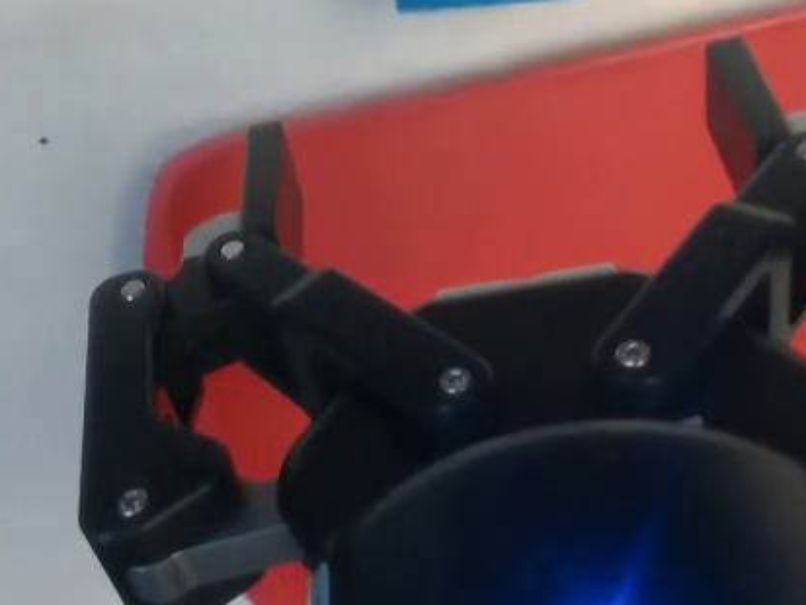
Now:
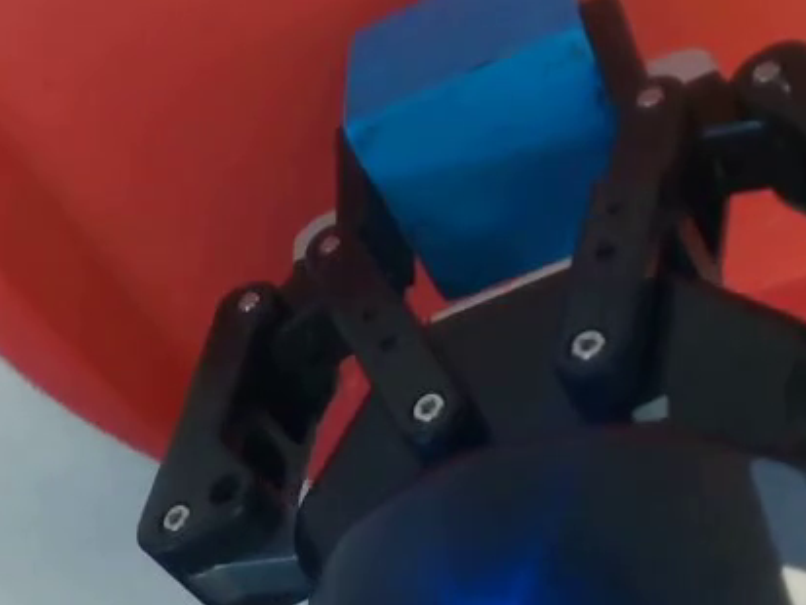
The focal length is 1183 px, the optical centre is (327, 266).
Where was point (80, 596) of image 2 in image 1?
out of view
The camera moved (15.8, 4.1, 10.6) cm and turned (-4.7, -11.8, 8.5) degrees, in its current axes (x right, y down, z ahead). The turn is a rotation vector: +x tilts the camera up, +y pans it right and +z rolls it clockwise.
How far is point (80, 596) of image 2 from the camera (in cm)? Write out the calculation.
Match in image 1: out of view, so can't triangulate
Depth ≈ 47.1 cm
